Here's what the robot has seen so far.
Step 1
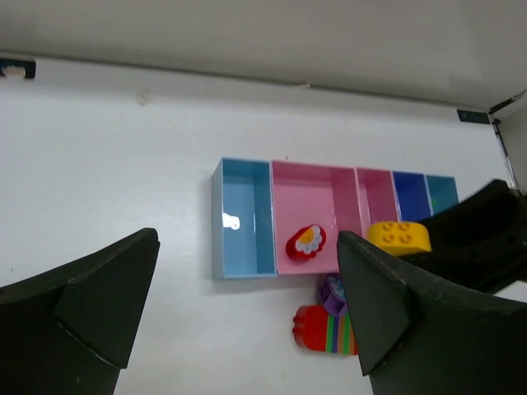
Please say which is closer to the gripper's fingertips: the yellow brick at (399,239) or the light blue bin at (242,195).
The yellow brick
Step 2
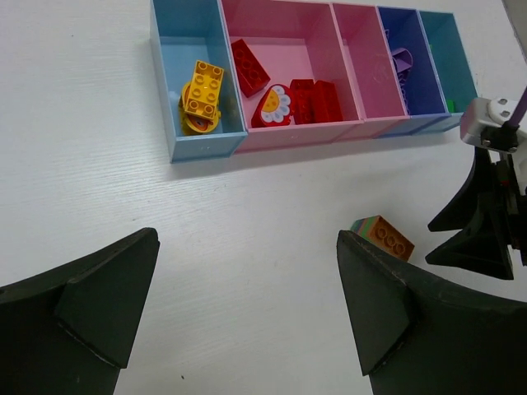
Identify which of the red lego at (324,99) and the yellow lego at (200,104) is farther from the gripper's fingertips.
The red lego
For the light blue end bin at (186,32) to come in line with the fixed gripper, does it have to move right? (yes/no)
Yes
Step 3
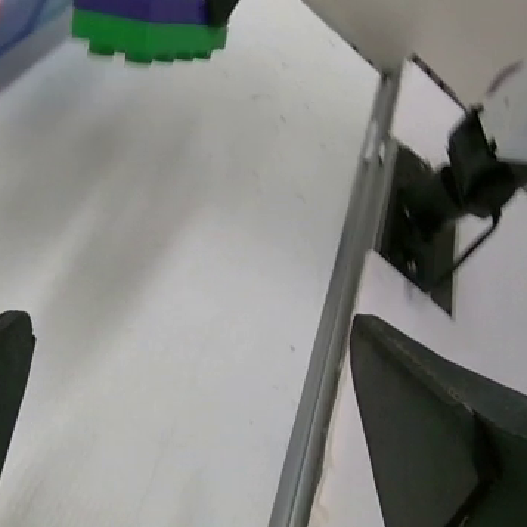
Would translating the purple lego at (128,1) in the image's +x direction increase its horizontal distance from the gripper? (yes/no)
No
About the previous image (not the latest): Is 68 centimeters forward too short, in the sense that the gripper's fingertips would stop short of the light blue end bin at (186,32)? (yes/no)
No
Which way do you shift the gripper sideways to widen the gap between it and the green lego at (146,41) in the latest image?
Right
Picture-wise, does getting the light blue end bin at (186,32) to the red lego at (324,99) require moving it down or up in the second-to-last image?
Down
